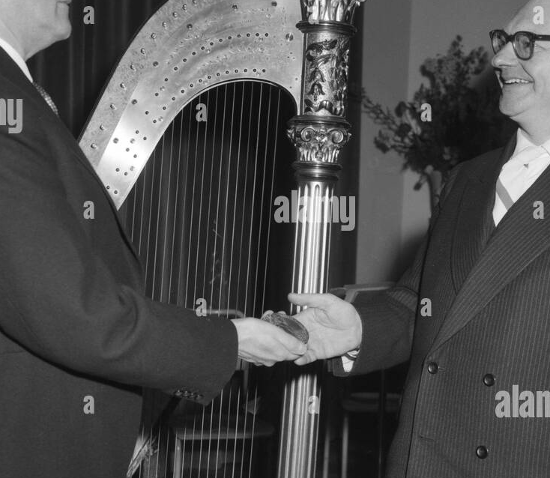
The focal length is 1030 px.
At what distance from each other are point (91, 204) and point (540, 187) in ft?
2.51

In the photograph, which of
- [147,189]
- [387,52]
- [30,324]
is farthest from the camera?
[387,52]

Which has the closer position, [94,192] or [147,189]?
[94,192]

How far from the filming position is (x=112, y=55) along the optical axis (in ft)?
14.2

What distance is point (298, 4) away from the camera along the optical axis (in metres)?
1.90

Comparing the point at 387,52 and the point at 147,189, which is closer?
the point at 147,189

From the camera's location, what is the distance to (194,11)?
6.17ft

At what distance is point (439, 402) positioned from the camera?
179 centimetres

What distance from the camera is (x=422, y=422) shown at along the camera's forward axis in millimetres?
1792

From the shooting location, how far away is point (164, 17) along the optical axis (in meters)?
1.87

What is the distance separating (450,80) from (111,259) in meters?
4.23

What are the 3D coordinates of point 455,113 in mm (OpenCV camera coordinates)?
(966, -670, 5448)

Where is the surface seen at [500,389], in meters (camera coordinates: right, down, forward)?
(0.38, 0.25, 1.72)

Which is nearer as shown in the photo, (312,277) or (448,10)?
(312,277)

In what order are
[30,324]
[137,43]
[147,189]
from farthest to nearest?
[147,189]
[137,43]
[30,324]

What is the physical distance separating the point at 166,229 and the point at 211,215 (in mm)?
831

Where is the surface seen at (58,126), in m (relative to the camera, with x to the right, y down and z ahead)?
(-0.34, -0.17, 1.61)

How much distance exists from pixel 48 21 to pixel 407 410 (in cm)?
92

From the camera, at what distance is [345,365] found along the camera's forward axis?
2092mm

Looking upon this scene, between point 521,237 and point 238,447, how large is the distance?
9.76ft

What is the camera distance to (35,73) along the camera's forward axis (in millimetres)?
4130

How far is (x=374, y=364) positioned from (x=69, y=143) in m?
0.81

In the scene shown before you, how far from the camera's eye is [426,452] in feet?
5.84
